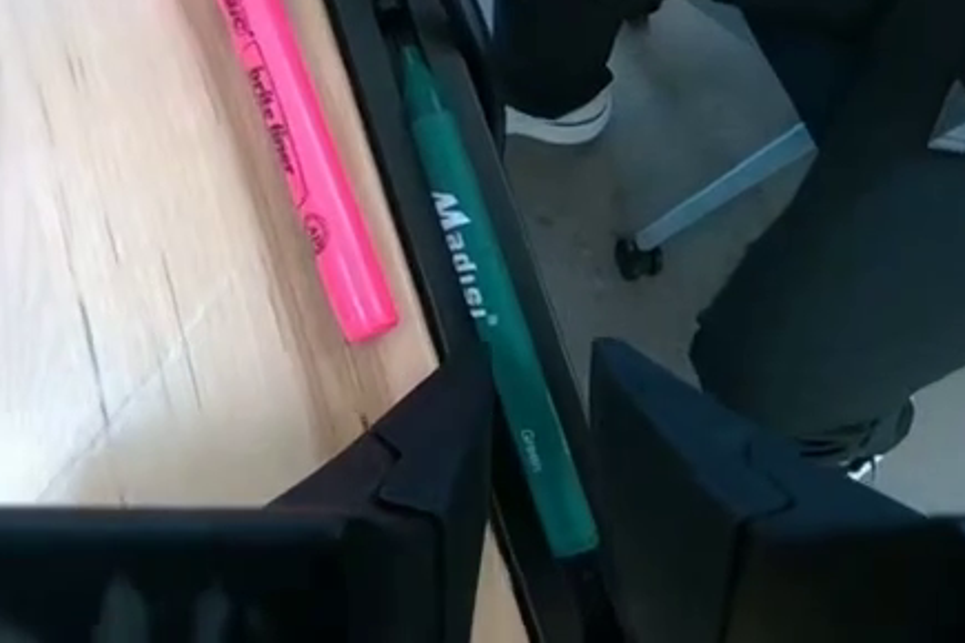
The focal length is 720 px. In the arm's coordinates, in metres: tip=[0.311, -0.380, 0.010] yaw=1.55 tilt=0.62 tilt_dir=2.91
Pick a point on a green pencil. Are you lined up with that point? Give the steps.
Green pencil: at (486, 284)
Where the gripper would land if lowered vertically: (537, 380)
Error right in the picture ~ -0.008 m
Error up in the picture ~ 0.015 m
Picture right, in the arm's axes = (cos(yaw), sin(yaw)) = (cos(1.55), sin(1.55)) = (0.021, 1.000)
Picture up, in the arm's axes = (-sin(yaw), cos(yaw)) = (-1.000, 0.021)
Move = error right * picture right + error up * picture up = -0.008 * (0.021, 1.000) + 0.015 * (-1.000, 0.021) = (-0.015, -0.008) m
Target = tip + move = (0.311, -0.380) + (-0.015, -0.008) = (0.296, -0.388) m
Distance to move = sqrt((-0.015)**2 + (-0.008)**2) = 0.017 m
Lined up (within 0.02 m)? 0.017 < 0.02, so yes
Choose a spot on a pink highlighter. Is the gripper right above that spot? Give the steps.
Pink highlighter: at (369, 291)
Where the gripper would land if lowered vertically: (537, 380)
Error right in the picture ~ -0.027 m
Error up in the picture ~ 0.012 m
Picture right, in the arm's axes = (cos(yaw), sin(yaw)) = (cos(1.55), sin(1.55)) = (0.021, 1.000)
Picture up, in the arm's axes = (-sin(yaw), cos(yaw)) = (-1.000, 0.021)
Move = error right * picture right + error up * picture up = -0.027 * (0.021, 1.000) + 0.012 * (-1.000, 0.021) = (-0.013, -0.027) m
Target = tip + move = (0.311, -0.380) + (-0.013, -0.027) = (0.298, -0.407) m
Distance to move = sqrt((-0.013)**2 + (-0.027)**2) = 0.030 m
Lined up (within 0.02 m)? 0.030 >= 0.02, so no
